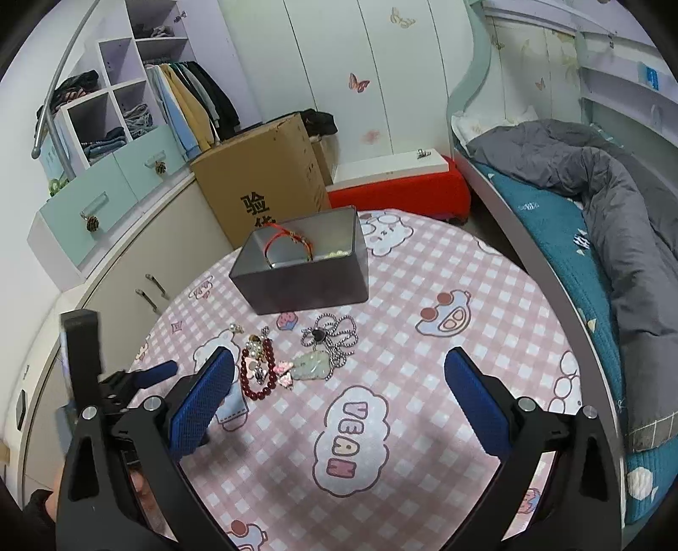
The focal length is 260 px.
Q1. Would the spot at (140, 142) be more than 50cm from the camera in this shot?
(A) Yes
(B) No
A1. (A)

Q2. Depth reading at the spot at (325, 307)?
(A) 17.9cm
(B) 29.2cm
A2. (B)

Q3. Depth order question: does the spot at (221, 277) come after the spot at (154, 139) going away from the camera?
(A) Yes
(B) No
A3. (B)

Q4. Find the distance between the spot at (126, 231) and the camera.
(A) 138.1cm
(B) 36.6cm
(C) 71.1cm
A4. (C)

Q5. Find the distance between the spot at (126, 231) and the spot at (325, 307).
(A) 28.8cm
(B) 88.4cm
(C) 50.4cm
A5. (B)

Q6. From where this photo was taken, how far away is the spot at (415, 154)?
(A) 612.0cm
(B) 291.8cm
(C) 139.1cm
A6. (C)

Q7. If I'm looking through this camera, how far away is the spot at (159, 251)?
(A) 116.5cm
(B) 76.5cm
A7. (B)

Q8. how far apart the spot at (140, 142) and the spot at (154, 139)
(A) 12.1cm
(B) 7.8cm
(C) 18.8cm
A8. (B)

